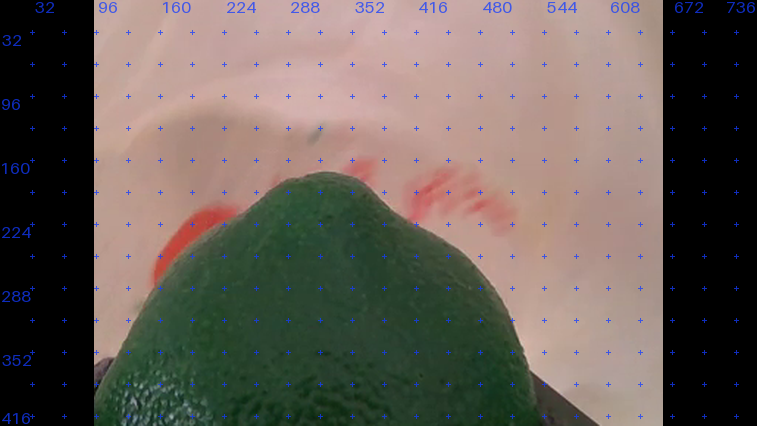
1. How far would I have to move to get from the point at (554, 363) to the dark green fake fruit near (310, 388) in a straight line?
I get 193 mm.
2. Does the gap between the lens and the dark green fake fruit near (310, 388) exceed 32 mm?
Yes
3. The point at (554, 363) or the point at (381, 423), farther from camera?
The point at (554, 363) is further away.
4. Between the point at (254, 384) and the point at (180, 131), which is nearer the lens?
The closer one is the point at (254, 384).
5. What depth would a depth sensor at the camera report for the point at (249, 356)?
That's 69 mm.
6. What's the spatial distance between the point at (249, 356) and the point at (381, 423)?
About 17 mm.
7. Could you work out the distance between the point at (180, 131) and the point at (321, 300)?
That's roughly 304 mm.
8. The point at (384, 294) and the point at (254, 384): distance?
They're about 20 mm apart.
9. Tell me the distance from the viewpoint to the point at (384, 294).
The point at (384, 294) sits about 76 mm away.
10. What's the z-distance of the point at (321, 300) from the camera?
Its depth is about 73 mm.
